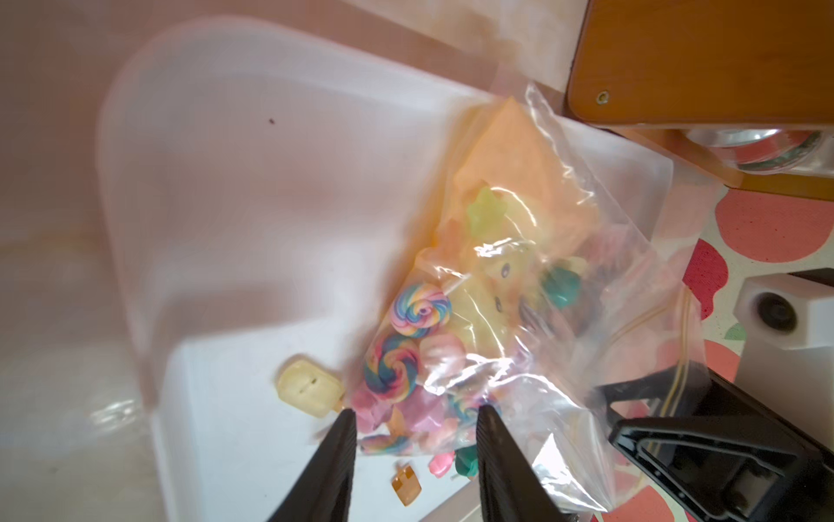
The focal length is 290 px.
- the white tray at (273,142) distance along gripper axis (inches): 1.1
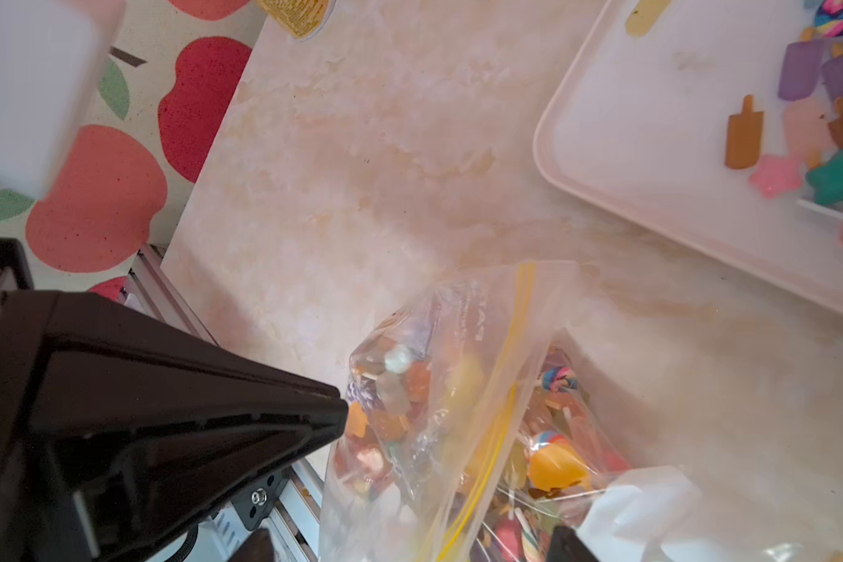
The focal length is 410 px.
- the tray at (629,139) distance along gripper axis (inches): 8.3
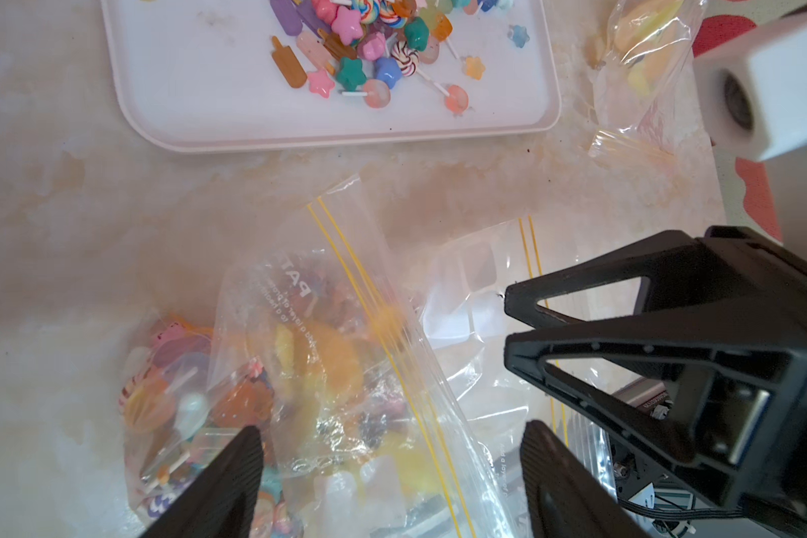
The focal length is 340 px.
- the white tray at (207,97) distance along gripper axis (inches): 7.4
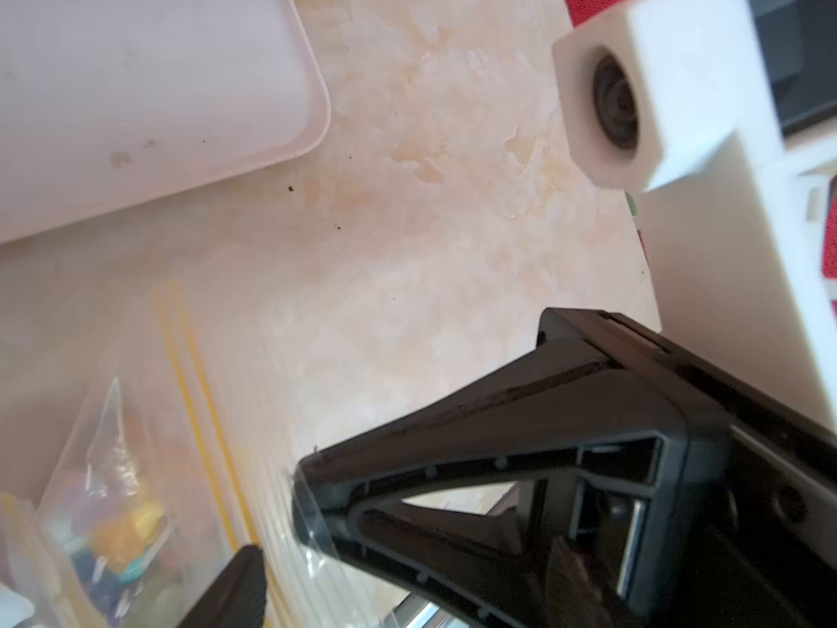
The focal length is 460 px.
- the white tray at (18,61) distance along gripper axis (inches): 7.1
